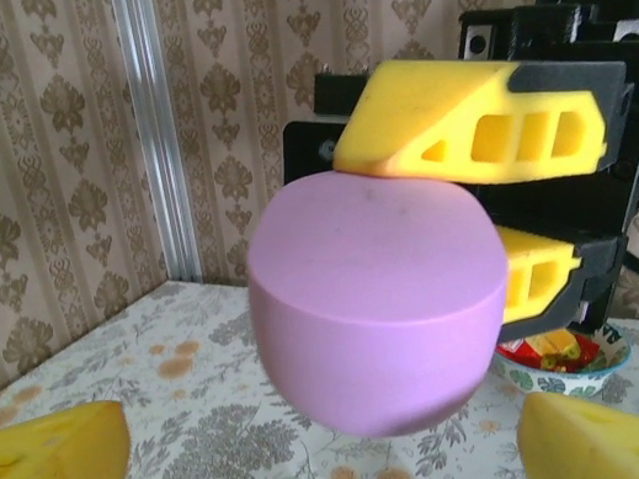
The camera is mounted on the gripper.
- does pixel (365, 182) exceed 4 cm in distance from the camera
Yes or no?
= yes
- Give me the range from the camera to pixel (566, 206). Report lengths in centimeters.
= 14.6
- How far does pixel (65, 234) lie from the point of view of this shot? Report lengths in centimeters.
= 62.2
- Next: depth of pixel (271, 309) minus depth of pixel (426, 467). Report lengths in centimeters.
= -31.0
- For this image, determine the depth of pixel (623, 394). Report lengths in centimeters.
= 43.4
